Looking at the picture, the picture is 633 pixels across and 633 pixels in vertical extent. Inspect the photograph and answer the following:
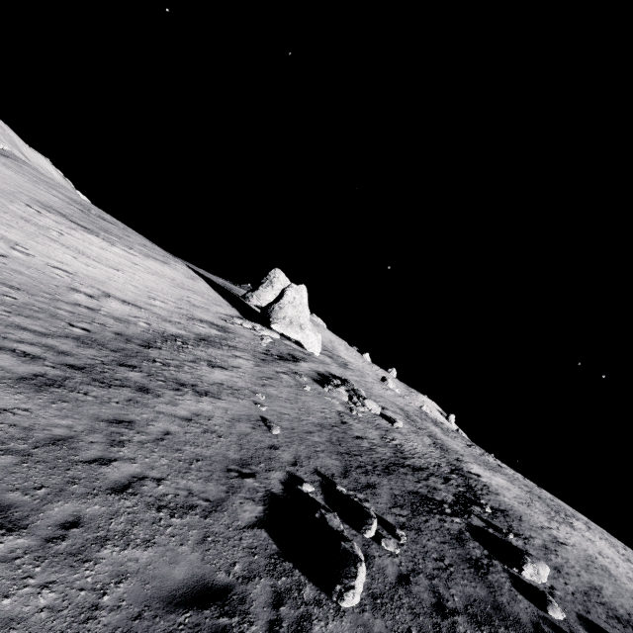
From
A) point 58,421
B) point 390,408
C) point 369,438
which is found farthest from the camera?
point 390,408

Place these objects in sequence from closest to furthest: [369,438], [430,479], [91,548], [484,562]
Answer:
[91,548]
[484,562]
[430,479]
[369,438]

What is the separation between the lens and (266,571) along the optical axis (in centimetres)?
684

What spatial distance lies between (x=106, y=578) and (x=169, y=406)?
22.1 feet

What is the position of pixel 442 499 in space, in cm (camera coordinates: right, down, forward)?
(567, 824, 1422)

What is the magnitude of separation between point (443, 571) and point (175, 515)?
26.3 feet

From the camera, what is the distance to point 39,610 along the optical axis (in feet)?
14.6

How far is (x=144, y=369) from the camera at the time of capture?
1331 cm

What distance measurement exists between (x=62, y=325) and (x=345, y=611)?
14.2m

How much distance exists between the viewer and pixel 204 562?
21.0 ft

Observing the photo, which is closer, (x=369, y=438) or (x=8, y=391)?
(x=8, y=391)

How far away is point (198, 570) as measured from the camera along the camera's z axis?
6.17m

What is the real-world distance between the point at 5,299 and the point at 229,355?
1055 centimetres

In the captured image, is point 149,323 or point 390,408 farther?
point 390,408

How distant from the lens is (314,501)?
32.9ft

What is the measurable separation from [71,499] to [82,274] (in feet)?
56.2

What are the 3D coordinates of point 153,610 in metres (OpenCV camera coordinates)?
(-2.64, 4.78, 5.14)

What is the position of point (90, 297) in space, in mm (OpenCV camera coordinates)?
(-12385, -1057, 17344)

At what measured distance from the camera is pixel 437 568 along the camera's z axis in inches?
375

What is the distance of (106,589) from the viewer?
512 cm

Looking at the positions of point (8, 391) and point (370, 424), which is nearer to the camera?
point (8, 391)

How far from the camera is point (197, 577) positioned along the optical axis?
6.02m

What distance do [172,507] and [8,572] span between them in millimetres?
3025
